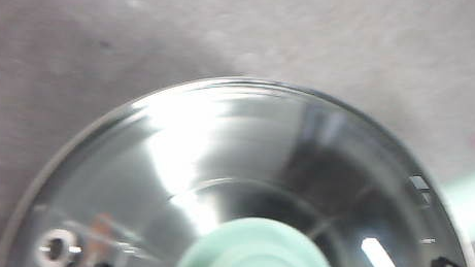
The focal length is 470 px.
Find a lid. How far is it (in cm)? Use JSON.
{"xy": [270, 229], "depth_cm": 12.8}
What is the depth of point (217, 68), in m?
0.332
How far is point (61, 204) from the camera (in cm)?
14.8
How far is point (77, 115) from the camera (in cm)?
31.0
